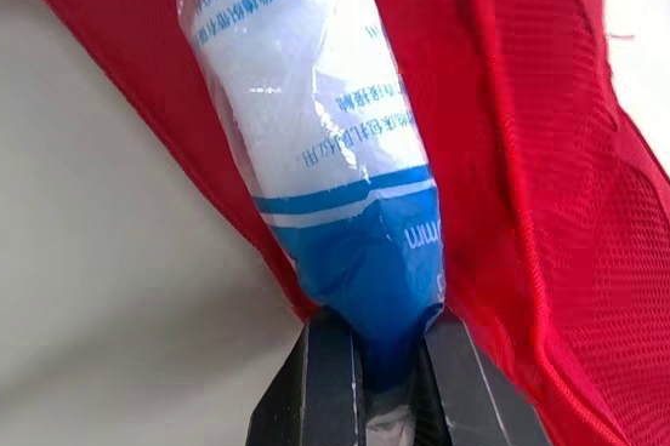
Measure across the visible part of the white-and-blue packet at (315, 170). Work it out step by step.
True span ≈ 2.8 cm
Opposite edges: (251, 196), (417, 130)
Span in pixels = √((417 - 251)² + (196 - 130)²) = 179 px
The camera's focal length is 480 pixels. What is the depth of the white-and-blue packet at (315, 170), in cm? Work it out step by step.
Depth = focal length × true span / span in pixels = 480 × 2.8 / 179 = 7.5 cm
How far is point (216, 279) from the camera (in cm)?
10.4
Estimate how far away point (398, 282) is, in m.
0.072
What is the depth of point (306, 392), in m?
0.065
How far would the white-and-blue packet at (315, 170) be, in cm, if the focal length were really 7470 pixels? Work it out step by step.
Depth = focal length × true span / span in pixels = 7470 × 2.8 / 179 = 116.8 cm
